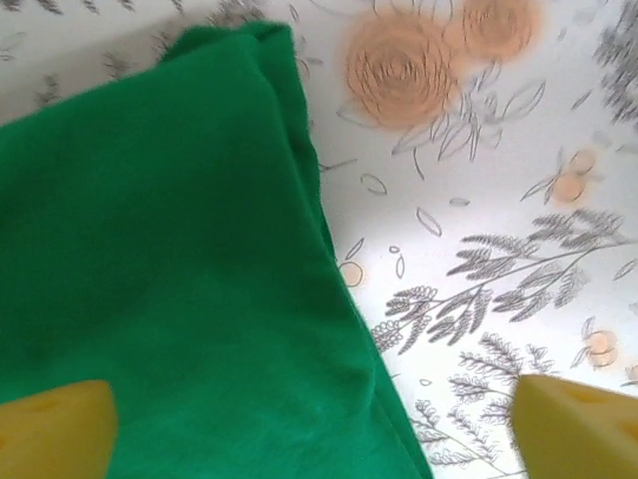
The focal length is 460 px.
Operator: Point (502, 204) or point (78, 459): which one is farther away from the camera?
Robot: Farther: point (502, 204)
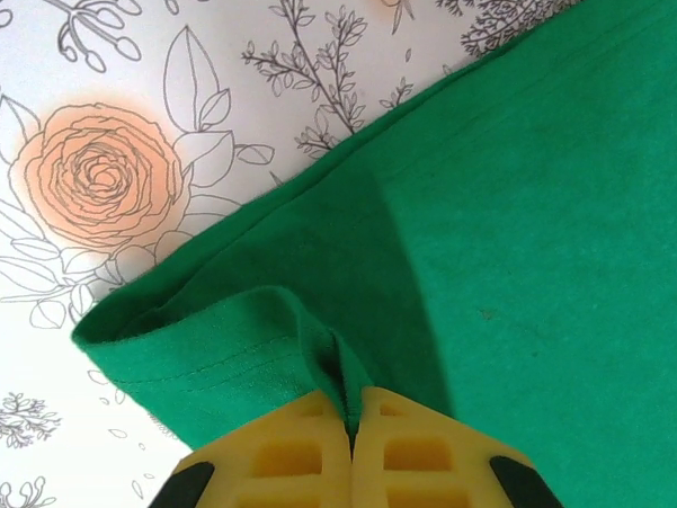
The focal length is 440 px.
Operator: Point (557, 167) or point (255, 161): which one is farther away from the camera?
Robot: Farther: point (557, 167)
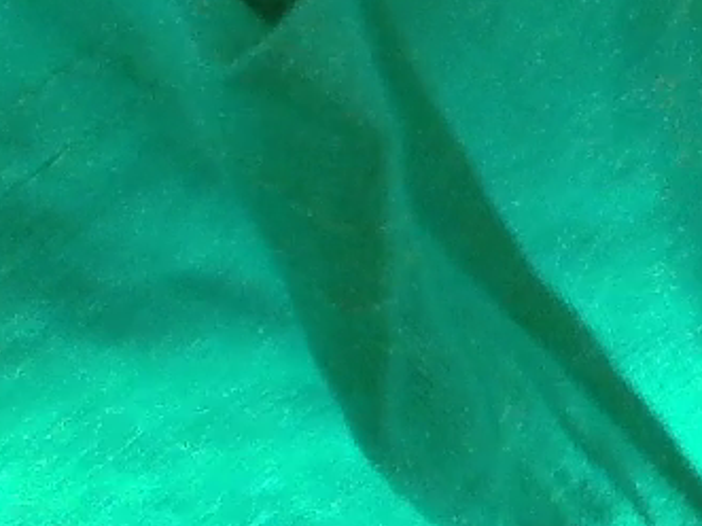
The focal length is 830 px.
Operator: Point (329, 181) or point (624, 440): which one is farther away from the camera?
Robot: Farther: point (624, 440)
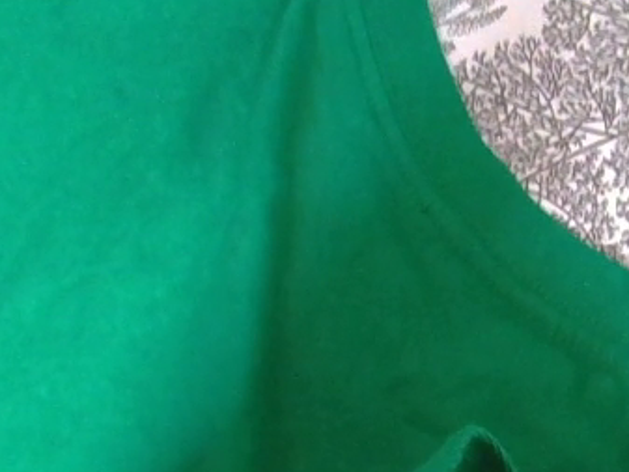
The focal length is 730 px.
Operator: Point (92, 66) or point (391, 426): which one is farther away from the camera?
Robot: Farther: point (92, 66)
